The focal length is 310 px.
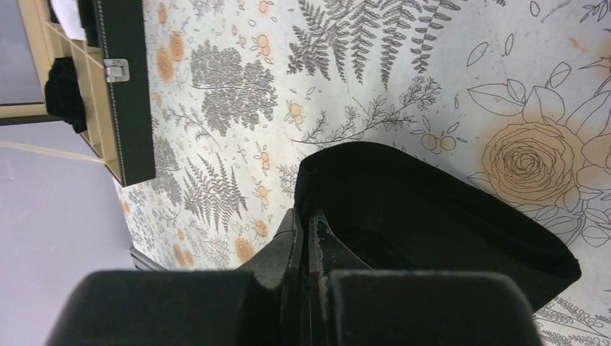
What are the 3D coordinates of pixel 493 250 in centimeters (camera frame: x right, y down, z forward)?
(9.7, 3.9, 16.2)

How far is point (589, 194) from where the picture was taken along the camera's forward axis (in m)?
0.134

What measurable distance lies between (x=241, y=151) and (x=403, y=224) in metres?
0.178

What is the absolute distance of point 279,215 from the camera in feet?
0.955

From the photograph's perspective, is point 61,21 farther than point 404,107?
Yes

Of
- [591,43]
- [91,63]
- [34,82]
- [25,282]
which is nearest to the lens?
[591,43]

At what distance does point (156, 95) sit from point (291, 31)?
25.3cm

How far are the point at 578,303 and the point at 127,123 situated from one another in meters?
0.465

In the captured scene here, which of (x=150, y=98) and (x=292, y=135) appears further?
(x=150, y=98)

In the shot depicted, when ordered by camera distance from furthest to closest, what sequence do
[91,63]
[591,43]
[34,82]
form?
[34,82] → [91,63] → [591,43]

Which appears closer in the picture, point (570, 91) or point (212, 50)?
point (570, 91)

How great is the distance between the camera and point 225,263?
1.310ft

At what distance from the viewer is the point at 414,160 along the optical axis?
0.597 feet

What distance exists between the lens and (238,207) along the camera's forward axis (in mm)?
339

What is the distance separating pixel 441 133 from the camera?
17.0 centimetres

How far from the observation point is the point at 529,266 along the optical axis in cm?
15.4

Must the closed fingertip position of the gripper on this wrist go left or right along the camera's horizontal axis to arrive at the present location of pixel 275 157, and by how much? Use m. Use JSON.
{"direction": "left", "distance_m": 0.028}

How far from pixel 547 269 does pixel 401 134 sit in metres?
0.099

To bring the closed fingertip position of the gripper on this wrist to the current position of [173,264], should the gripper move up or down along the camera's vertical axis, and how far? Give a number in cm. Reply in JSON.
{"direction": "down", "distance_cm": 13.7}

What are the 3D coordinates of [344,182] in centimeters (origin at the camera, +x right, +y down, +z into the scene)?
(2.2, 0.3, 18.8)

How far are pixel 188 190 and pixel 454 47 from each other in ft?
1.173

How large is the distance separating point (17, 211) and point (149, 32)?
1.566 ft

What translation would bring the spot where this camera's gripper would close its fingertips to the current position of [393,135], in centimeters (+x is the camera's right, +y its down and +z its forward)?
(5.3, -4.4, 4.0)

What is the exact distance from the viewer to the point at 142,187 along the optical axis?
21.28 inches

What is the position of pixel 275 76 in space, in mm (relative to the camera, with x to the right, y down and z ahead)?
(-26, -78, 243)

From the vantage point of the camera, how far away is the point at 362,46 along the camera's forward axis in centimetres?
18.7

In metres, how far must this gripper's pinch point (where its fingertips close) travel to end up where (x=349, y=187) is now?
0.049
